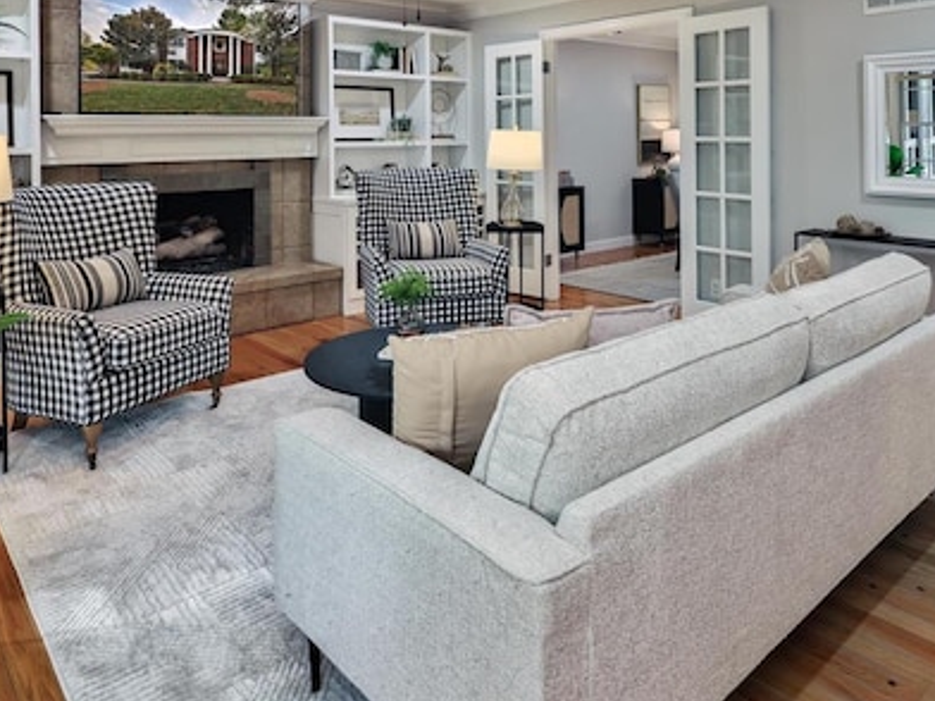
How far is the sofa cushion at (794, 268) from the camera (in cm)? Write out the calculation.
Edges: (766, 284), (831, 266)
True size ≈ 22.9 cm
Size in the image = √((831 - 766)² + (284 - 266)²) = 67 px
Focal length ≈ 800 px
Distance = focal length × true size / size in the image = 800 × 22.9 / 67 = 273.4 cm
